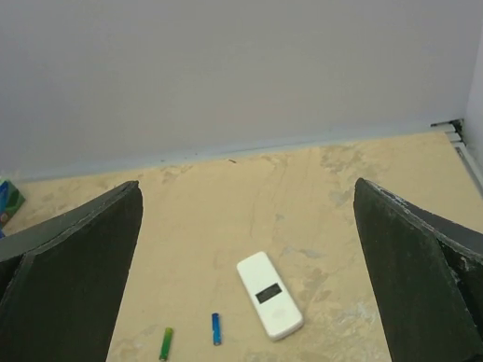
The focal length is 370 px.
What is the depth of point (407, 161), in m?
0.692
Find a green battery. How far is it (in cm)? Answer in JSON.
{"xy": [169, 333], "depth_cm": 53.3}
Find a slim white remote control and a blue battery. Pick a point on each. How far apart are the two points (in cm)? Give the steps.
Slim white remote control: pixel (281, 315), depth ≈ 50.6 cm
Blue battery: pixel (214, 315), depth ≈ 53.8 cm
Offset in the image plane ≈ 9.6 cm
Depth offset = 53.8 − 50.6 = 3.2 cm
Straight-line distance = √(offset in the image plane² + depth offset²) = √(9.6² + 3.2²) = 10.1 cm
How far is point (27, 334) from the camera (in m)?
0.073
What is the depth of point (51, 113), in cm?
80.5
